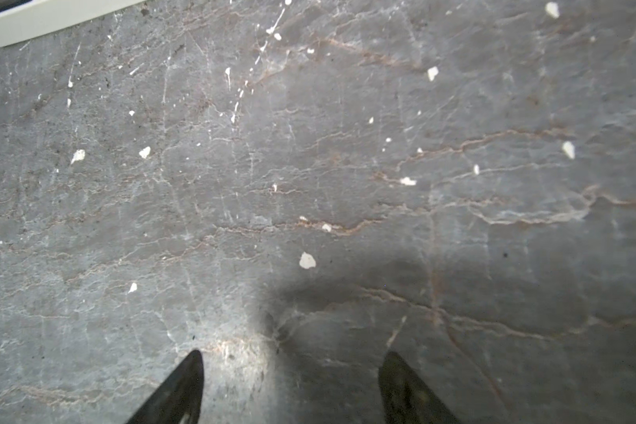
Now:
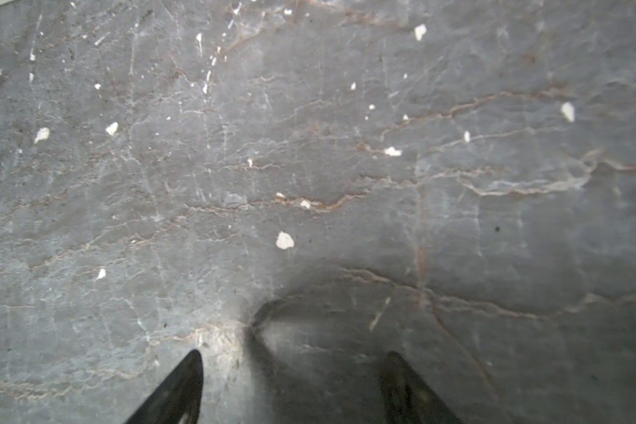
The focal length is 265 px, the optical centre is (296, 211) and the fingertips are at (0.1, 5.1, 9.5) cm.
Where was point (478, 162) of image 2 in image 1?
[487, 194]
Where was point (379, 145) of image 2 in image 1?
[395, 175]
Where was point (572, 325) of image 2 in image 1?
[575, 345]
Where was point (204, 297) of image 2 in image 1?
[231, 312]
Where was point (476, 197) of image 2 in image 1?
[485, 225]
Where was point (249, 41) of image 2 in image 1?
[274, 76]
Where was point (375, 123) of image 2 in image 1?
[391, 155]
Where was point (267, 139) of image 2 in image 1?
[291, 167]
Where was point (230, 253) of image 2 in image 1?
[255, 271]
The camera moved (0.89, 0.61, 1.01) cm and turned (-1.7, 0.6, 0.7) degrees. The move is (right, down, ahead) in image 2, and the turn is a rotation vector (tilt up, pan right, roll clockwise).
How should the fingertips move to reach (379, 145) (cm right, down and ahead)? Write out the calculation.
In image 1: (395, 175)
Lens distortion: small
Without the rotation = (395, 175) rotated by (1.7, -0.6, -0.7) degrees = (392, 166)
Disparity in y = 166 − 145 = 21 px
Pixels from centre = 166 − 211 = -45 px
Depth = (focal length × move down − pixels from centre × move ahead) / disparity = (265 × 0.61 − (-45) × 1.01) / 21 = (161.65 − (-45.45)) / 21 = 207.1 / 21 = 9.9 cm
Right of the camera ≈ 3.1 cm
Down from the camera ≈ -2.3 cm
Offset = (right, down, depth) − fingertips = (3.1, -2.3, 9.9) − (0.1, 5.1, 9.5) = (3.0, -7.4, 0.4) cm
Would the fingertips close on that exact spot? no
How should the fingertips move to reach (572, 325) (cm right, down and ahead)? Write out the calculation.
In image 1: (575, 345)
Lens distortion: small
Without the rotation = (575, 345) rotated by (1.7, -0.6, -0.7) degrees = (567, 331)
Disparity in y = 331 − 325 = 6 px, too small to triangulate
Depth ≈ 8.6 cm
Right of the camera ≈ 9.0 cm
Down from the camera ≈ 3.4 cm
Offset = (right, down, depth) − fingertips = (9.0, 3.4, 8.6) − (0.1, 5.1, 9.5) = (8.9, -1.7, -0.9) cm
Would the fingertips close on that exact spot? no
